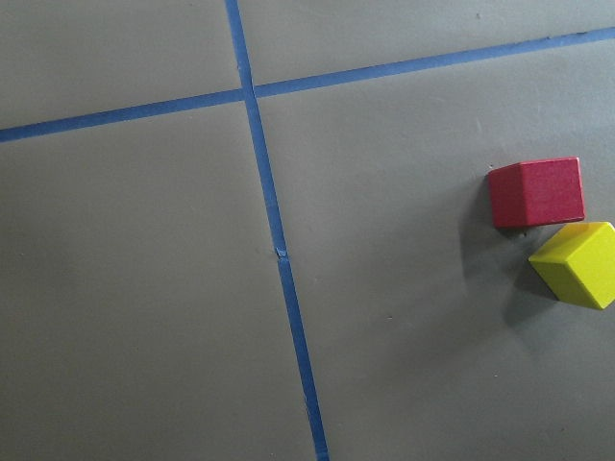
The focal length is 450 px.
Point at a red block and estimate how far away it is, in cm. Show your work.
Position in the image: (534, 192)
Opposite edges: (532, 160), (539, 224)
Apparent span = √((539 - 532)² + (224 - 160)²) = 64 px
Actual span ≈ 4.8 cm
Distance = focal length · actual span / apparent span = 450 · 4.8 / 64 = 33.8 cm
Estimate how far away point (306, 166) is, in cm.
36.5
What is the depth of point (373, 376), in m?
0.367
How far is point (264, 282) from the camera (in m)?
0.359
